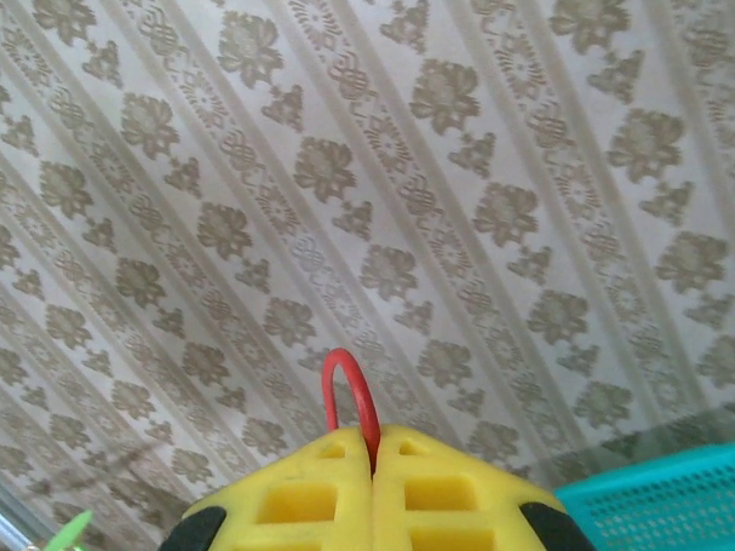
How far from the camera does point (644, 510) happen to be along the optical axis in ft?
1.75

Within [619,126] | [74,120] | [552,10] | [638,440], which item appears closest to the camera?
[552,10]

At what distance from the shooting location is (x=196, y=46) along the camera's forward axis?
0.46 m

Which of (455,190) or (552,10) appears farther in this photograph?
(455,190)

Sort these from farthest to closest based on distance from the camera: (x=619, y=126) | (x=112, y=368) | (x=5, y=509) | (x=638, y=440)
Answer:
(x=5, y=509) > (x=112, y=368) > (x=638, y=440) > (x=619, y=126)

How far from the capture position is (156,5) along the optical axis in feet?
1.47

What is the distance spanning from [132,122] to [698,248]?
602 millimetres

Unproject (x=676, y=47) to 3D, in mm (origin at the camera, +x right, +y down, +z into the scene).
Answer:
(268, -198, 405)

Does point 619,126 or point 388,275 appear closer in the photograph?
point 619,126

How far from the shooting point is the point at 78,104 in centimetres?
50.0

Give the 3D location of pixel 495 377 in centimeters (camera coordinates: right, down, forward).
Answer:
(15.4, 12.2, 56.9)

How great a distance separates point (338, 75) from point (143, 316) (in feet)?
1.27

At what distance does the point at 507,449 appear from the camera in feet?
2.00

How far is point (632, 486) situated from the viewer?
1.721 ft

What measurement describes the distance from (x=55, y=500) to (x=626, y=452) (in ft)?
2.90

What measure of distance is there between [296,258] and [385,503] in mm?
487

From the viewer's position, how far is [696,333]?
51.0 cm

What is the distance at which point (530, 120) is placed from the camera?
0.45m

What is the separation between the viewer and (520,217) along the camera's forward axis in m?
0.49

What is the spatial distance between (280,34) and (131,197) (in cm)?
25.2

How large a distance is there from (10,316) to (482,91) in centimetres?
66.5

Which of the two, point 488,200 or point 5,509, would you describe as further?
point 5,509

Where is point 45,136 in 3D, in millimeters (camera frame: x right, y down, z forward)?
(-360, -156, 520)
